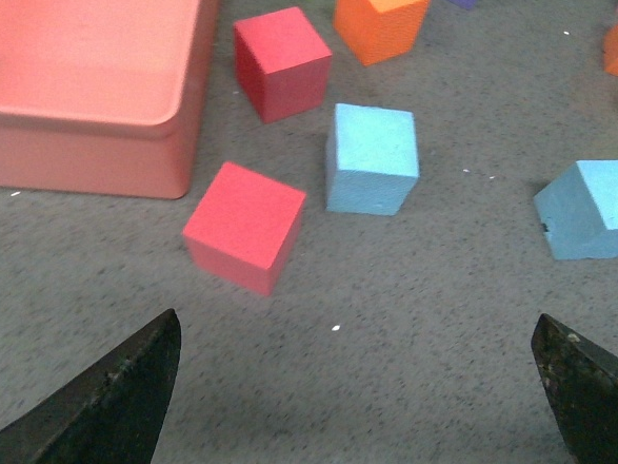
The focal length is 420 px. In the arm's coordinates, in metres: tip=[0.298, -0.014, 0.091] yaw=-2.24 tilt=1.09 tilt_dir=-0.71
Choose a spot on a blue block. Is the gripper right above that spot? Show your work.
Blue block: pixel (594, 210)
Where the gripper would land: (298, 450)
Offset right in the picture ≈ 0.213 m
Offset up in the picture ≈ 0.157 m
Picture right, in the arm's axes = (cos(yaw), sin(yaw)) = (cos(-2.24), sin(-2.24)) = (-0.620, -0.784)
Picture up, in the arm's axes = (-sin(yaw), cos(yaw)) = (0.784, -0.620)
Move = offset right · picture right + offset up · picture up = 0.213 · (-0.620, -0.784) + 0.157 · (0.784, -0.620) = (-0.009, -0.264) m
Goal = tip + move = (0.298, -0.014) + (-0.009, -0.264) = (0.289, -0.278) m
Length of the move = √((-0.009)² + (-0.264)²) = 0.264 m
Lined up (within 0.02 m)? 0.264 ≥ 0.02, so no
